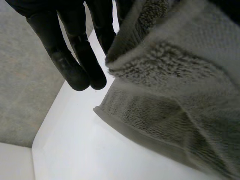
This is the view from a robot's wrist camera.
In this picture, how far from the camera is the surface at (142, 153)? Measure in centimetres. 19.7 cm.
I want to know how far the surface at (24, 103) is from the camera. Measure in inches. 22.2 in.
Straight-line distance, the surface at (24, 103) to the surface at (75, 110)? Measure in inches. 10.8 in.
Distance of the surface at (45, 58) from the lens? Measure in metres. 0.575 m.
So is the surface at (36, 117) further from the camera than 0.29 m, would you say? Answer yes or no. Yes.
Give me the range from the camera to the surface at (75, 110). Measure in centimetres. 42.8 cm.
